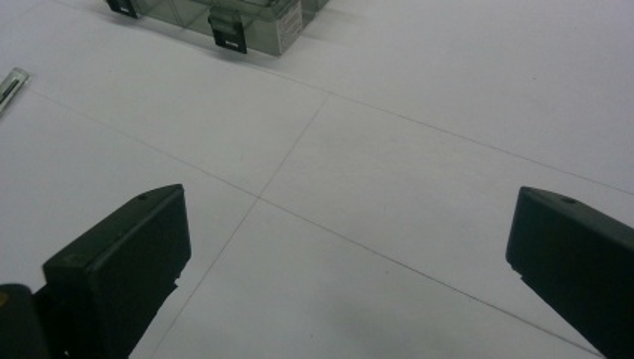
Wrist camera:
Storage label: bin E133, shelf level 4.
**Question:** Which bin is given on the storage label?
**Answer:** The storage label gives bin E133.

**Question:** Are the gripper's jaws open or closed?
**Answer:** Open

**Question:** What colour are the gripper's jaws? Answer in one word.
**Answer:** Black

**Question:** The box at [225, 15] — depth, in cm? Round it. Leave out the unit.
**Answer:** 23

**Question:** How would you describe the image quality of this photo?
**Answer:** Slightly grainy and soft

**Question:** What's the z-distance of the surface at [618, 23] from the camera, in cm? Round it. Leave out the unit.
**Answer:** 26

